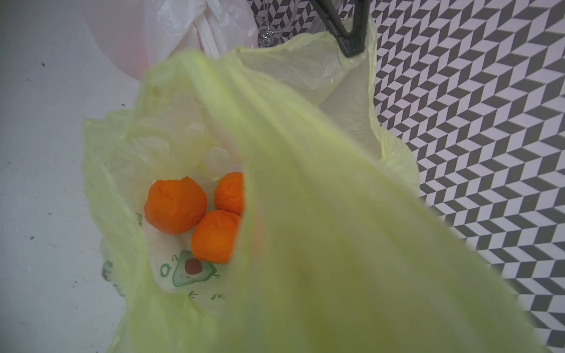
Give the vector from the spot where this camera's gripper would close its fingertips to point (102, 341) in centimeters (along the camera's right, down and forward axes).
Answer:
(-22.1, 11.8, 13.1)

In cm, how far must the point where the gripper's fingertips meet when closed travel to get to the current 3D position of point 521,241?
40.6

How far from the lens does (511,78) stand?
11.42 inches

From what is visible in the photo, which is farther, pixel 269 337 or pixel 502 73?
pixel 502 73

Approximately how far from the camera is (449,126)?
1.187ft

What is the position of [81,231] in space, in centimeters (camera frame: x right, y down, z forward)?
(-26.4, 5.6, 24.4)

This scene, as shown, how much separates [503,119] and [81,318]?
61.6 centimetres

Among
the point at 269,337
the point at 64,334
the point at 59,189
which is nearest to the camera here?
the point at 269,337

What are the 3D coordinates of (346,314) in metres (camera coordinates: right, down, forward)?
(0.017, 0.040, 0.065)

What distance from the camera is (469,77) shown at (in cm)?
32.7

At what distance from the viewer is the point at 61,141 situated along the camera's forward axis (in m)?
0.261

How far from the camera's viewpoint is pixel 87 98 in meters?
0.292

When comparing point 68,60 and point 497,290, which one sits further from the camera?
point 68,60

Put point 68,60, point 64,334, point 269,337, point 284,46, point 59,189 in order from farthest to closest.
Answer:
point 68,60 → point 59,189 → point 64,334 → point 284,46 → point 269,337

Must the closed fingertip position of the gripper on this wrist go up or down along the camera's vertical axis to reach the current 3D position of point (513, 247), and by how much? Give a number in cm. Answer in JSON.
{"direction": "down", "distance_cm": 4.3}

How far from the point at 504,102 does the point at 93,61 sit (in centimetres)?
64.0

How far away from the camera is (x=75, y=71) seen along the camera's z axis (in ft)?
0.967

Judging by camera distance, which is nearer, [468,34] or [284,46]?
[284,46]

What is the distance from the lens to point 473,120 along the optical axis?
334mm

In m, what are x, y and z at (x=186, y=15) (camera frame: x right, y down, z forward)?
(-0.128, -0.186, 0.235)

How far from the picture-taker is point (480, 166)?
0.335 m

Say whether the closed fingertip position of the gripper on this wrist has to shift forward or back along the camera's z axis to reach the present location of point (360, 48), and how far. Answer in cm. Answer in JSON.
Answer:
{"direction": "forward", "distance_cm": 6.8}

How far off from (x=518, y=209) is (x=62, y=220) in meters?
0.626

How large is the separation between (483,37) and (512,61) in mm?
54

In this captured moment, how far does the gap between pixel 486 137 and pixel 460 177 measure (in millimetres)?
70

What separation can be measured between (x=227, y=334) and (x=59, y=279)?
285 mm

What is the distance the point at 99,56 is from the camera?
319 mm
